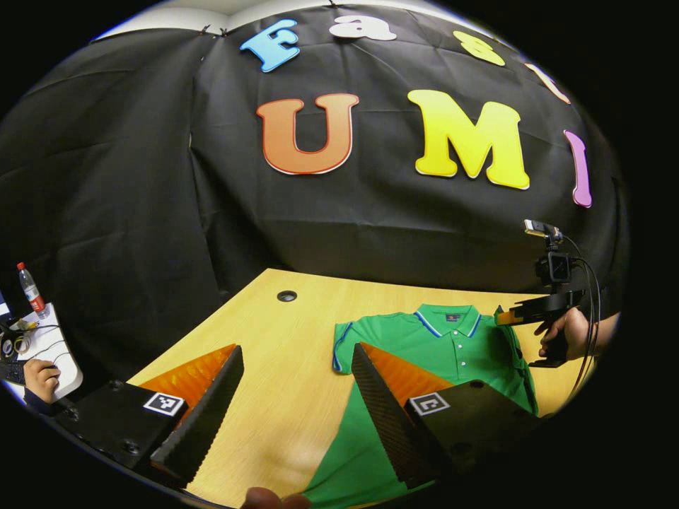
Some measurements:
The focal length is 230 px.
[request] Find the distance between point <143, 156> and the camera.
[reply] 37.4 centimetres
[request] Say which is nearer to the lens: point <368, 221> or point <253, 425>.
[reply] point <253, 425>
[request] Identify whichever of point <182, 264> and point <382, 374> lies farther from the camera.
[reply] point <182, 264>
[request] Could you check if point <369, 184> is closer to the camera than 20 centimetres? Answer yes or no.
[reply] no
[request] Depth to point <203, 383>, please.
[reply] 7.9 centimetres
